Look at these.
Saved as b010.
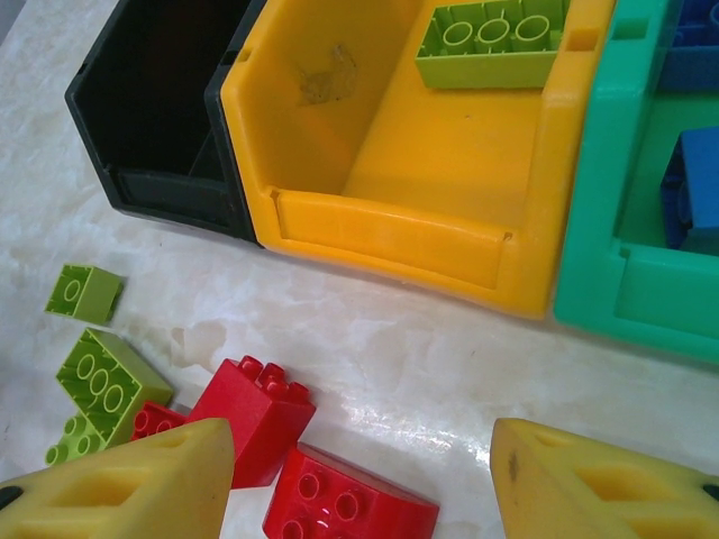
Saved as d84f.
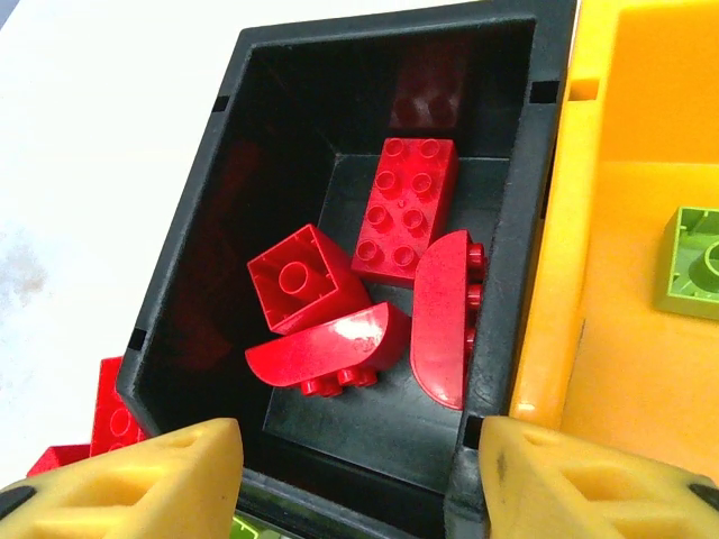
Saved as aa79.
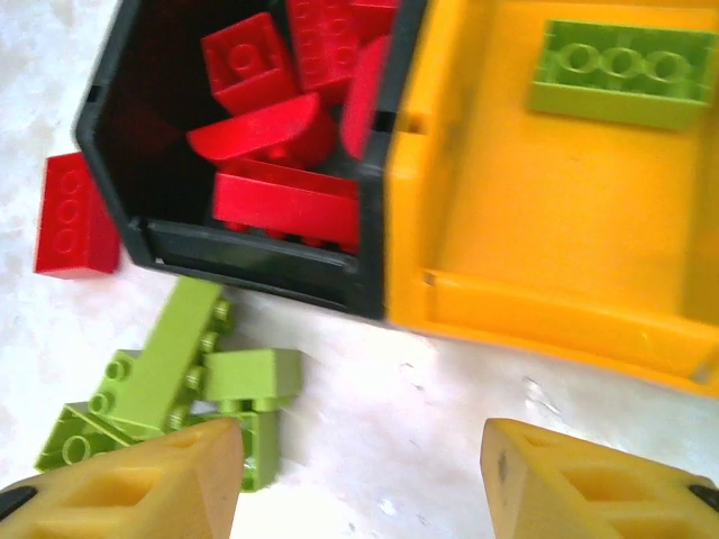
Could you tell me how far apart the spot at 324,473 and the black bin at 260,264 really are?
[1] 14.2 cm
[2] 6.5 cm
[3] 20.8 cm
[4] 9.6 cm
[4] 9.6 cm
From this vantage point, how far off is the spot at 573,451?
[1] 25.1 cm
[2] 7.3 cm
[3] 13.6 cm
[2] 7.3 cm
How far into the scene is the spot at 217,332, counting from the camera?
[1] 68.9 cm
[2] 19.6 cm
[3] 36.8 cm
[2] 19.6 cm
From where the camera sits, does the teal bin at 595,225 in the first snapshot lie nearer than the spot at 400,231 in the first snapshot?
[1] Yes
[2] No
[1] Yes
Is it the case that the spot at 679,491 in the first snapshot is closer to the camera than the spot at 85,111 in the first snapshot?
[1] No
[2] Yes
[2] Yes
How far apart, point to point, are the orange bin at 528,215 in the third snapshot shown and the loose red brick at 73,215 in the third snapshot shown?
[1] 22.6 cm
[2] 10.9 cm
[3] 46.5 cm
[1] 22.6 cm
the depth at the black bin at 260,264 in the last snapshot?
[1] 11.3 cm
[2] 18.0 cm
[2] 18.0 cm
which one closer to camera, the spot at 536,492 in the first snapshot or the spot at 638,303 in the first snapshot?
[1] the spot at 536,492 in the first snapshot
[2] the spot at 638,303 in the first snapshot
[1] the spot at 536,492 in the first snapshot
